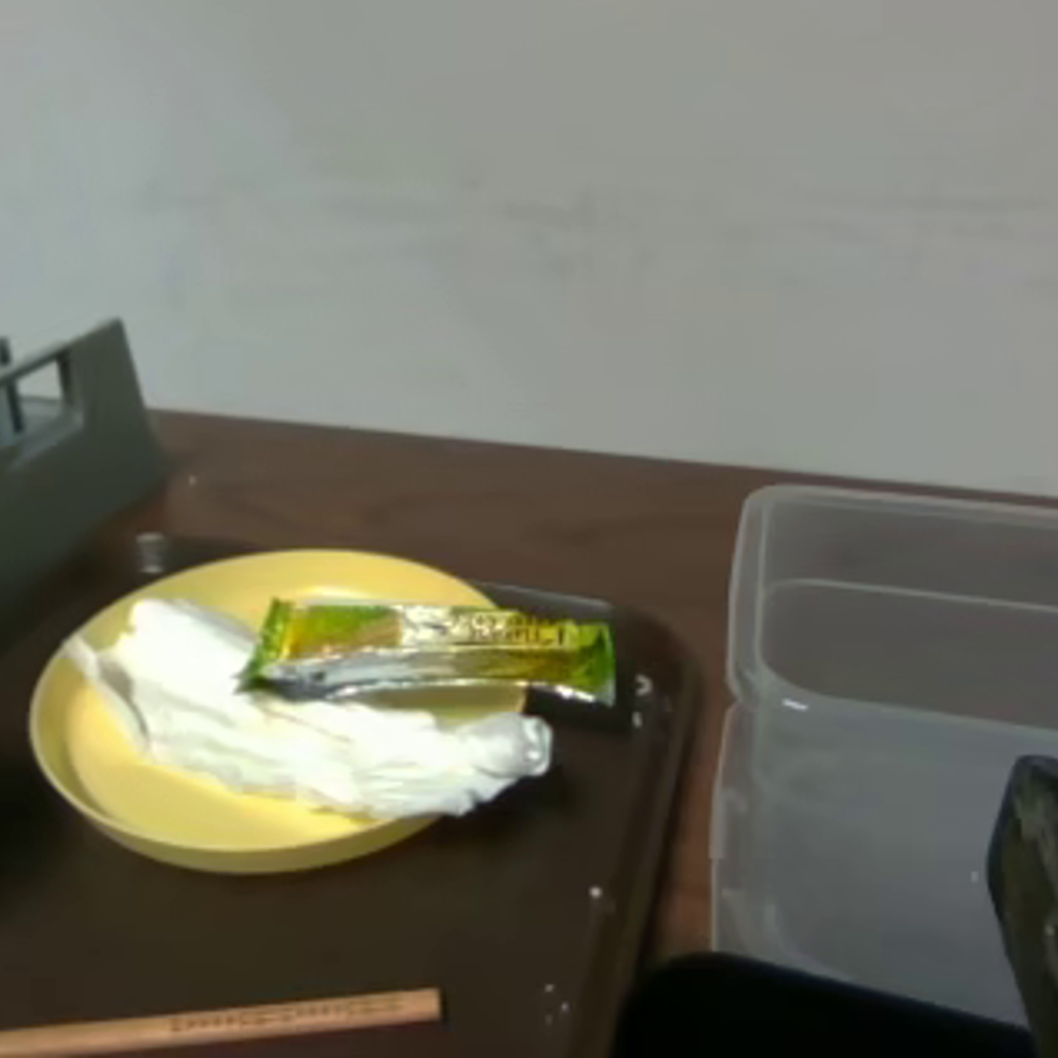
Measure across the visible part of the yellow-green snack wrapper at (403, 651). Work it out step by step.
Physical size ≈ 13.2 cm
Edge pixels: (258, 647), (614, 658)
Size in pixels = sqrt((614 - 258)^2 + (658 - 647)^2) = 356 px
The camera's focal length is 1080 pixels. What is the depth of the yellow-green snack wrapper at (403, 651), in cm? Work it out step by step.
Distance from the camera = focal length * physical size / size in pixels = 1080 * 13.2 / 356 = 40.0 cm
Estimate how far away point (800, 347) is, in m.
0.585
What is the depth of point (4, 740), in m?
0.407
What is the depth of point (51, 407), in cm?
54.0
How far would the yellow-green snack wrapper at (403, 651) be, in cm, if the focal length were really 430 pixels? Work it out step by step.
Distance from the camera = focal length * physical size / size in pixels = 430 * 13.2 / 356 = 15.9 cm
